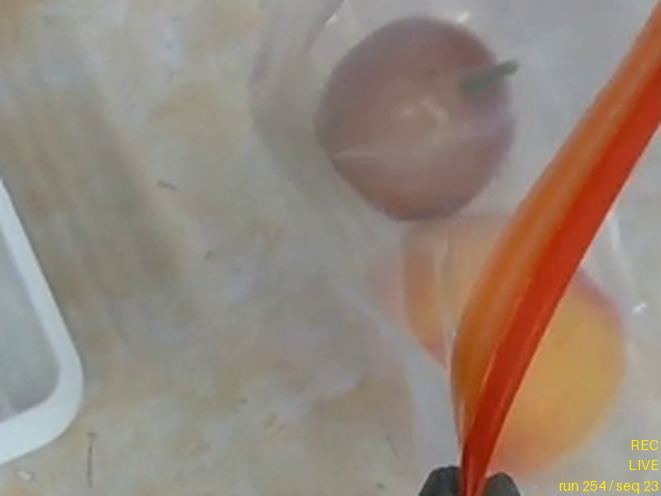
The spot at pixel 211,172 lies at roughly 14.8 inches from the camera.
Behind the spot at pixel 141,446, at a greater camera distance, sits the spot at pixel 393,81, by 2.1 inches.
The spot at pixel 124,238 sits 14.3 inches from the camera.
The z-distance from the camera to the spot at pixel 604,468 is 14.5 inches.
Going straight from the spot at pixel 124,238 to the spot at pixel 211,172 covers 1.6 inches.
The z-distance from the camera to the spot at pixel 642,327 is 15.3 inches.
